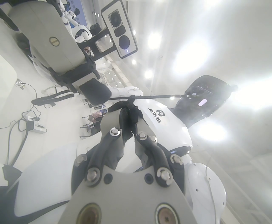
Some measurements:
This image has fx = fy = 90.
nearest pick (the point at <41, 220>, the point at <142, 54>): The point at <41, 220>.
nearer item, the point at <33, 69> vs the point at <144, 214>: The point at <144, 214>.
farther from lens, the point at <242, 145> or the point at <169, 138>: The point at <242, 145>.
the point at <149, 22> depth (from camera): 3.98 meters.
